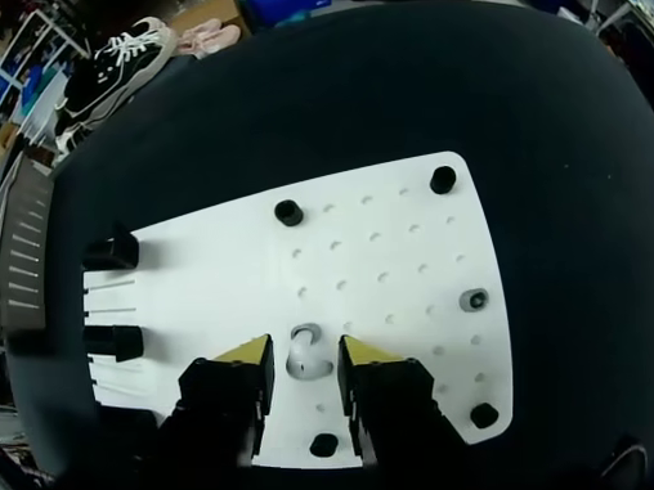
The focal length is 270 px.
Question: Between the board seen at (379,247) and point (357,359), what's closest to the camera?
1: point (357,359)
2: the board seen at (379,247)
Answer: 1

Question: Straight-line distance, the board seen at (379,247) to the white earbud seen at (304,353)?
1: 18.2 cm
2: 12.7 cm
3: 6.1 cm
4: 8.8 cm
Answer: 3

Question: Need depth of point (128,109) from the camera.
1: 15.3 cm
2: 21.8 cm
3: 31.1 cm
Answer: 2

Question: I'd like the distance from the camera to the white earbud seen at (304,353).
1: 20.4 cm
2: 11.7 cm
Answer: 2

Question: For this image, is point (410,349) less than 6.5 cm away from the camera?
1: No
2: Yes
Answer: 1

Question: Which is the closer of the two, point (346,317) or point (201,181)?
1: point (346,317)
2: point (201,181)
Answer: 1

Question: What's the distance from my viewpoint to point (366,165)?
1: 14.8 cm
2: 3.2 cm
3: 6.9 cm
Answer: 1

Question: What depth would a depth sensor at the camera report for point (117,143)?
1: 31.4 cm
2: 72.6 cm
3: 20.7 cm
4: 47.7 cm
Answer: 3

